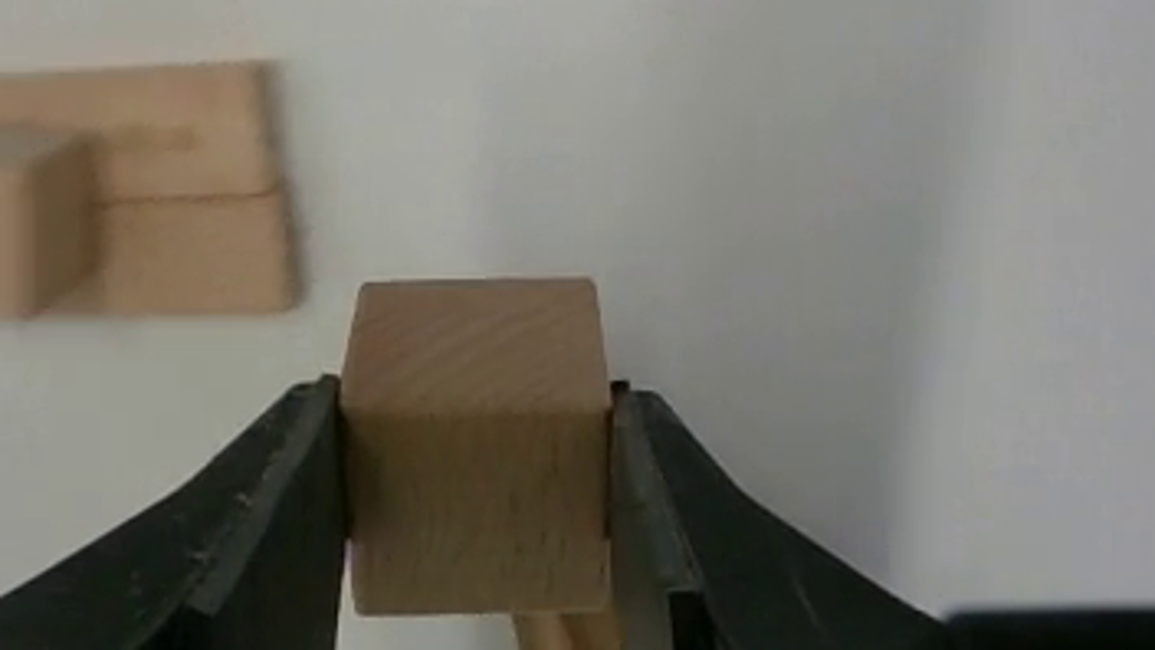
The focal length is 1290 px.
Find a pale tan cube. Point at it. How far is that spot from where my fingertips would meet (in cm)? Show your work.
Where the fingertips would meet: pixel (475, 418), depth ≈ 14.9 cm
Pale tan cube: pixel (477, 438), depth ≈ 13.5 cm
Forward = object depth − fingertip depth = 13.5 − 14.9 = -1.4 cm
Right of the fingertips ≈ 0.1 cm
Down from the fingertips ≈ 0.0 cm
Distance = √(forward² + right² + down²) = √((-1.4)² + 0.1² + 0.0²) = 1.4 cm
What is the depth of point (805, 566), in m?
0.091
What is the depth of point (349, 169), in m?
0.264
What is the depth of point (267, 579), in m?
0.101
